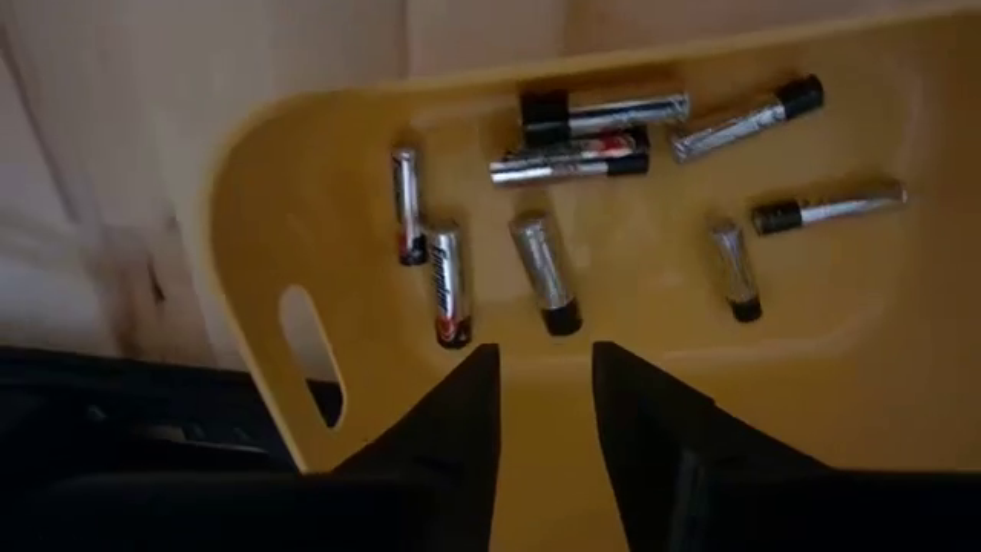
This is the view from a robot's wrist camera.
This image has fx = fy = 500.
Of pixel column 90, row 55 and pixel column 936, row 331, pixel column 90, row 55 is lower.
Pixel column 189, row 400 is 2.0 cm above the table.
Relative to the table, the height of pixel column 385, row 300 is 1.5 cm.
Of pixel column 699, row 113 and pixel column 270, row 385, pixel column 270, row 385 is higher.
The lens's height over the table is 16.7 cm.
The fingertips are 8.2 cm off the table.
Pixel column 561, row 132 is 1.5 cm above the table.
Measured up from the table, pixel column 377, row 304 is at 2.0 cm.
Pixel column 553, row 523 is 6.6 cm above the table.
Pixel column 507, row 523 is 6.6 cm above the table.
